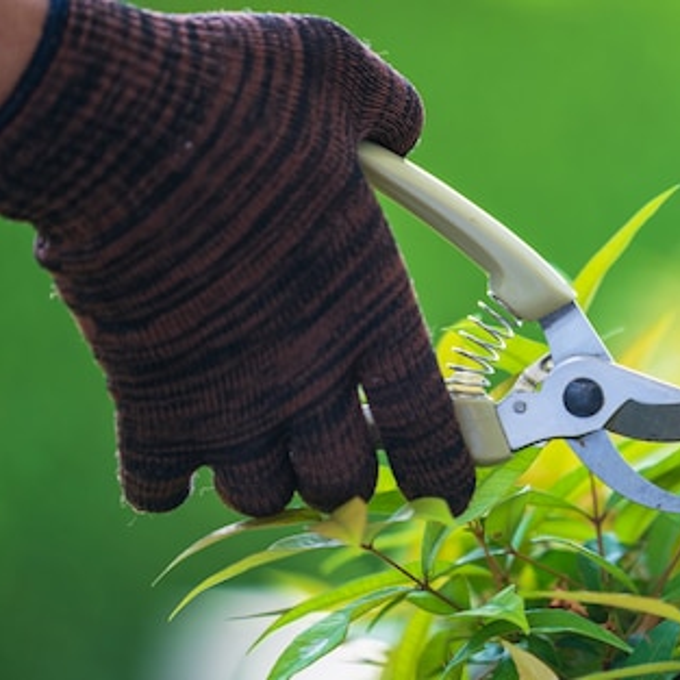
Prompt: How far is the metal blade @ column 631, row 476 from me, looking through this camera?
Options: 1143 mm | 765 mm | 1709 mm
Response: 765 mm

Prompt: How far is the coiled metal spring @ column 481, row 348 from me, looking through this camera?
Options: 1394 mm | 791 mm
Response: 791 mm

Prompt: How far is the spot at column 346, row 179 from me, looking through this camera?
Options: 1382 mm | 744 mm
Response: 744 mm

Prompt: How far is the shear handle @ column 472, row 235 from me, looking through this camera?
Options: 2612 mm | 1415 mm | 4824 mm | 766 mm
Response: 766 mm

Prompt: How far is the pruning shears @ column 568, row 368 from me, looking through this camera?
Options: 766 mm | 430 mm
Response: 766 mm

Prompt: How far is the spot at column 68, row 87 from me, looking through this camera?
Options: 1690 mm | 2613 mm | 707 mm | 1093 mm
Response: 707 mm

